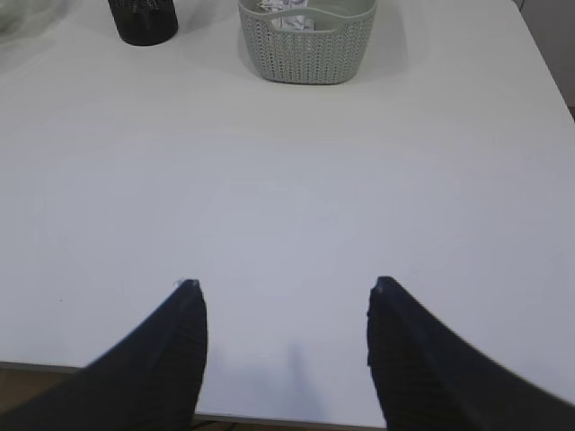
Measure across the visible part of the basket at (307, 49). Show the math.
Actual size ≈ 13.6 cm
Opposite edges: (245, 42), (367, 42)
Size in pixels = 367 - 245 = 122 px
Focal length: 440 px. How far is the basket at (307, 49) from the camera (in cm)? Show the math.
Distance from the camera = focal length * actual size / size in pixels = 440 * 13.6 / 122 = 49.0 cm
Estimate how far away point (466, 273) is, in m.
0.364
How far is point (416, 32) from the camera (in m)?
0.588
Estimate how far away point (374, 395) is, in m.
0.307
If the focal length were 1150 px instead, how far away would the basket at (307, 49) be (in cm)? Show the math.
Distance from the camera = focal length * actual size / size in pixels = 1150 * 13.6 / 122 = 128.2 cm
